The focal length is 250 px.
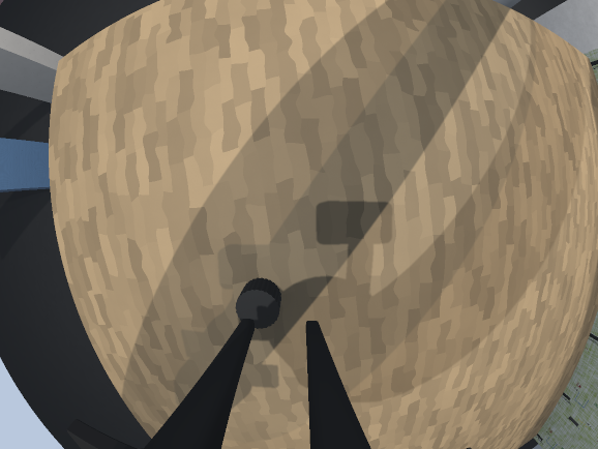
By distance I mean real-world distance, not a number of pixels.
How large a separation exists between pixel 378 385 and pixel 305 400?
0.212 ft

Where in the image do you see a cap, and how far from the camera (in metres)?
(260,302), 0.140 metres

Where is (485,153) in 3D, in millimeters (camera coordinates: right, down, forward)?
(145, -57, 147)

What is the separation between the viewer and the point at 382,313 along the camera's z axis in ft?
0.536

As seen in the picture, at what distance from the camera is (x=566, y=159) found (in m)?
0.146

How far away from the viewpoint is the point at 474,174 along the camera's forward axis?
0.150 meters

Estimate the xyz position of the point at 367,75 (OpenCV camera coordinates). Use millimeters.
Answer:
(46, -102, 141)

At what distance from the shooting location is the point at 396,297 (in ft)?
0.530

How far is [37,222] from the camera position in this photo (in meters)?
0.912

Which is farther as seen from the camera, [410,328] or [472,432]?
[472,432]

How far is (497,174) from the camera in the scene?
0.491 feet

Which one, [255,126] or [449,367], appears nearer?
[255,126]

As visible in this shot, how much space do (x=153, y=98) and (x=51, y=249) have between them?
5.292 ft

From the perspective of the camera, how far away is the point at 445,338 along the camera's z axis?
168 millimetres

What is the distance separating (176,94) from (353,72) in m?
0.123

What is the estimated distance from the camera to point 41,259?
94.2 centimetres

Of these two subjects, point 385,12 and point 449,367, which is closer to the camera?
point 385,12

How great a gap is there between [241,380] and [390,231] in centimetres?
16.6
